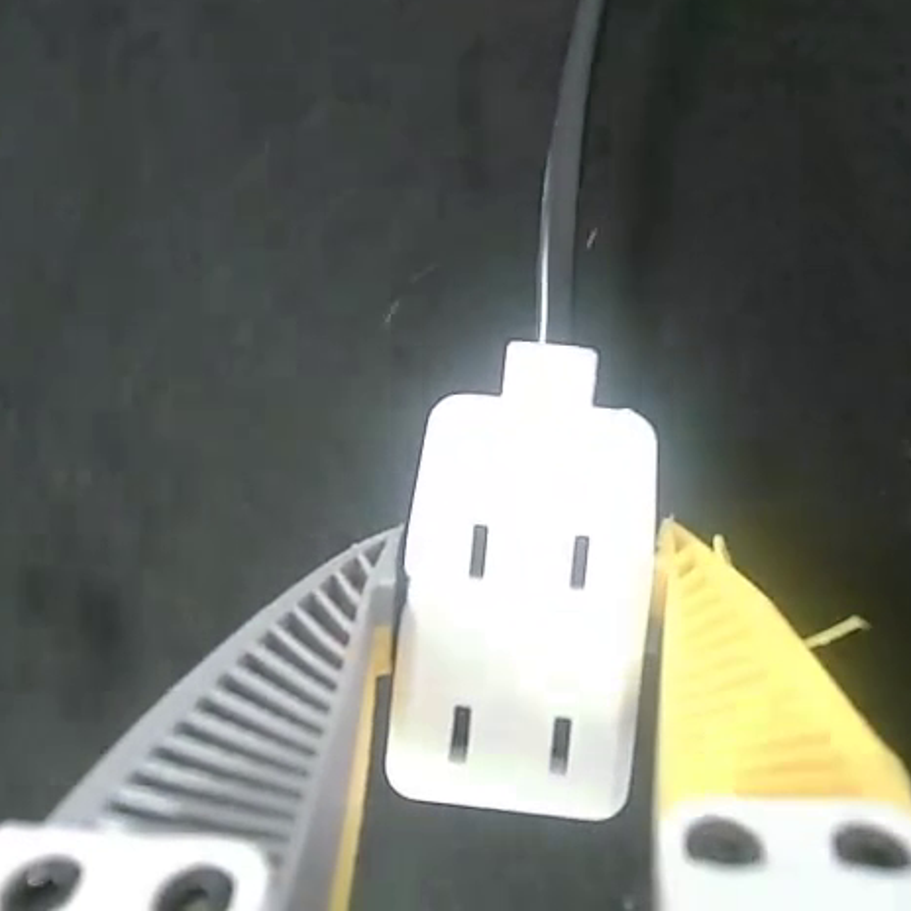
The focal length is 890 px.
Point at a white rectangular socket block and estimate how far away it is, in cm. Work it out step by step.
Position in the image: (533, 523)
Edge pixels: (503, 810), (551, 345)
Apparent span = √((551 - 503)² + (810 - 345)²) = 467 px
Actual span ≈ 6.0 cm
Distance from the camera = focal length × actual span / apparent span = 890 × 6.0 / 467 = 11.4 cm
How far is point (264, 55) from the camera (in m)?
0.153
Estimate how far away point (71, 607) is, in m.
0.162
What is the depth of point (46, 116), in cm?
15.5
